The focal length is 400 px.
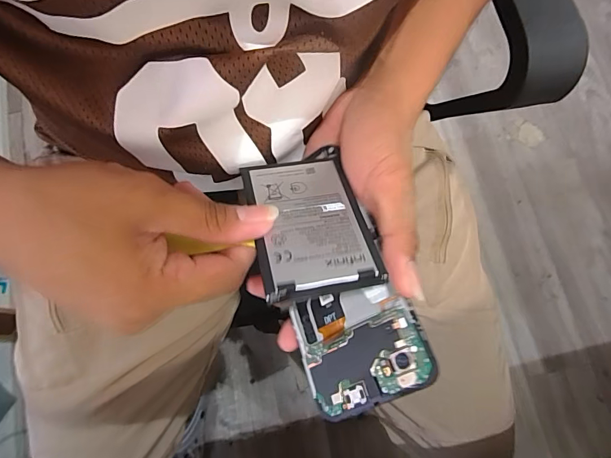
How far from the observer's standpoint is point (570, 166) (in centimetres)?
102.1

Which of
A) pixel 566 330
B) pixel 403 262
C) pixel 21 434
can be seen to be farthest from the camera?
pixel 566 330

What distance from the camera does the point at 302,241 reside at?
221 millimetres

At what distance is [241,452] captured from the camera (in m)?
0.835

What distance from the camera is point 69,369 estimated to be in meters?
0.343

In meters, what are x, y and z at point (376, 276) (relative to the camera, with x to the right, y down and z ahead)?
(0.037, 0.025, 0.210)

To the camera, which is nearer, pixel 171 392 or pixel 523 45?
pixel 523 45

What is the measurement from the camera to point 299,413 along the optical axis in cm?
87.0

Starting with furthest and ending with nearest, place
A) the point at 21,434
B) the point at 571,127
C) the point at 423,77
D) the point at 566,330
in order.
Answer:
the point at 571,127 > the point at 566,330 > the point at 21,434 > the point at 423,77

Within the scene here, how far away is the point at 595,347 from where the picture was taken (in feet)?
2.947

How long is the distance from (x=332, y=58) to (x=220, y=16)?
79mm

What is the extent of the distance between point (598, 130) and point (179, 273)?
3.956 feet

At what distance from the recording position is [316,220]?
0.759ft

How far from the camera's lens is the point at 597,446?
82.2cm

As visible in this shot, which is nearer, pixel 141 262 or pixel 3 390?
pixel 141 262

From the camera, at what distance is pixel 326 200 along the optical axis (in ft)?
0.792

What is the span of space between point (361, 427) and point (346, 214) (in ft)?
2.527

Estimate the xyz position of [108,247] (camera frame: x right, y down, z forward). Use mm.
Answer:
(-85, 8, 174)

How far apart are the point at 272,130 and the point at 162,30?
86 millimetres

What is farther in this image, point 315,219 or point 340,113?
point 340,113

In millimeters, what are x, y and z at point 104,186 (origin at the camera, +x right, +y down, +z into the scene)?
(-91, -19, 183)

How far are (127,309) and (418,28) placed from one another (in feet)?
0.797

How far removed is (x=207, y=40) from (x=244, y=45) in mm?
18
